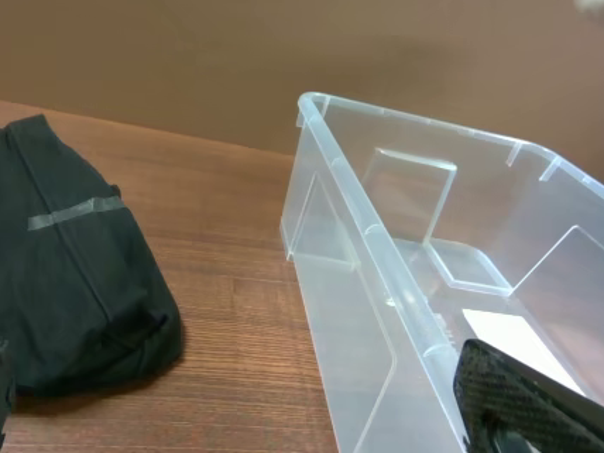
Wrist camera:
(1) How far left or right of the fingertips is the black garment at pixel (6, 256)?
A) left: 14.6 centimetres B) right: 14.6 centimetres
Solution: A
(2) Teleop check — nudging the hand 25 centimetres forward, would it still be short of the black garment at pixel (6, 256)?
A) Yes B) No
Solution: B
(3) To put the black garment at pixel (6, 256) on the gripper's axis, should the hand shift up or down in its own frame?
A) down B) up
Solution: A
